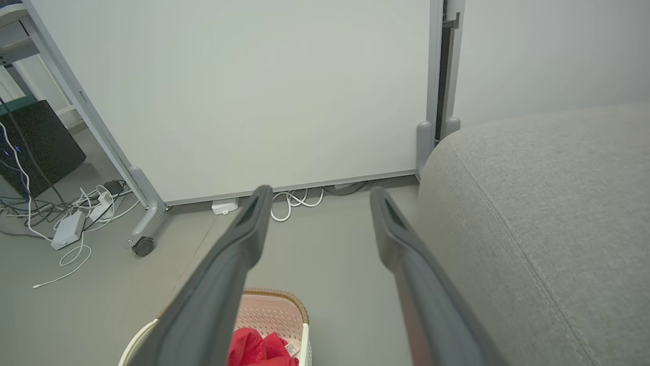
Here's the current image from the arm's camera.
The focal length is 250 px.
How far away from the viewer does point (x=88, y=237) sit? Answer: Depth: 958 mm.
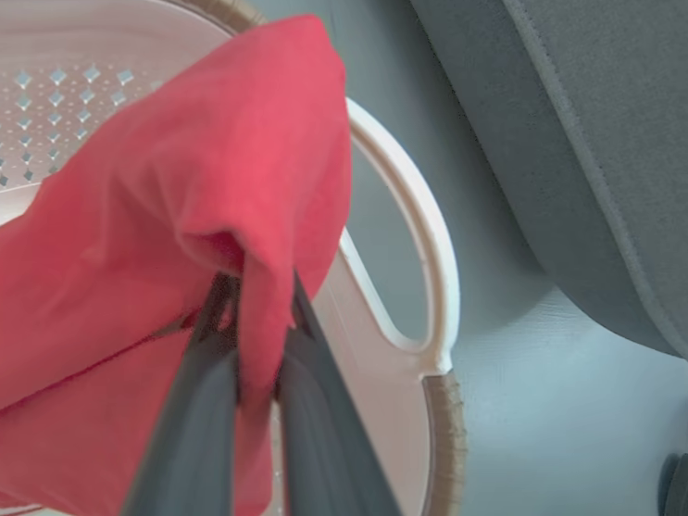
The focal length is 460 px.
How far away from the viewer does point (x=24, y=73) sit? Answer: Depth: 145 mm.
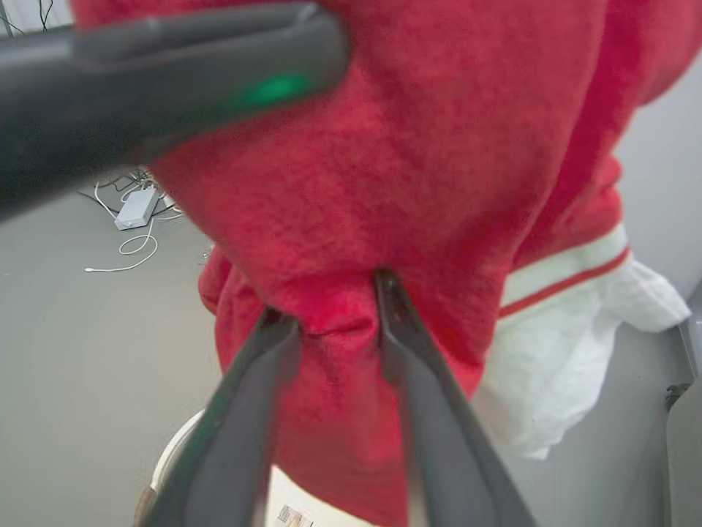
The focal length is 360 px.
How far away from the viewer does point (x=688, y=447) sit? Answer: Depth: 368 mm.
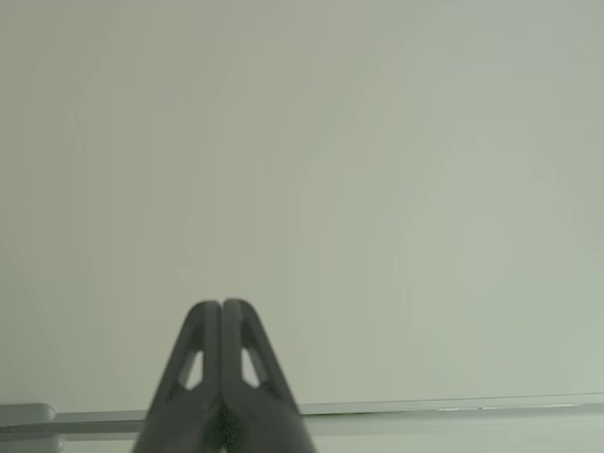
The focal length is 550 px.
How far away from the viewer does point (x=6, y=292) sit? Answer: Depth: 734 mm.
